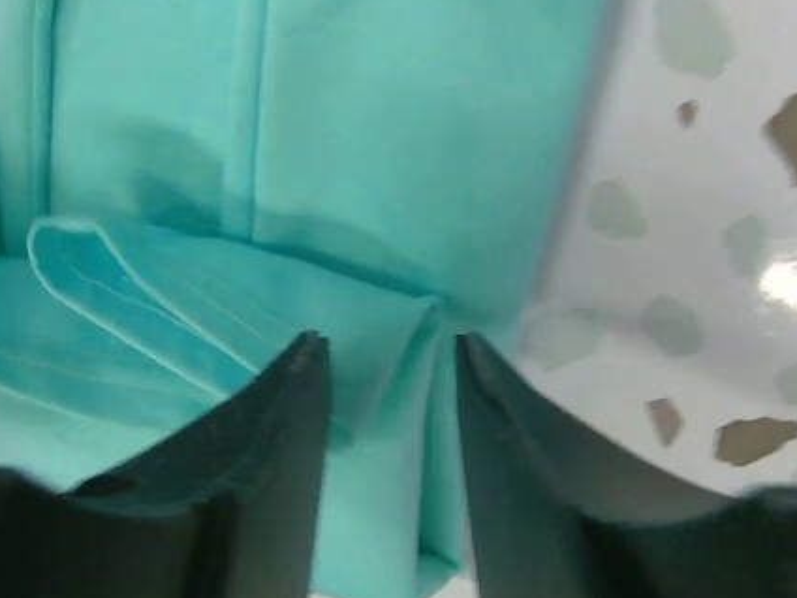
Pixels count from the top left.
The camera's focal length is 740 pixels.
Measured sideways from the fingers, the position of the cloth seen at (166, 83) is 6 cm left.
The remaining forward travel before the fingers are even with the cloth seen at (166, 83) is 8 cm.
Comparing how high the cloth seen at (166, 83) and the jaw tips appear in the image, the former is higher.
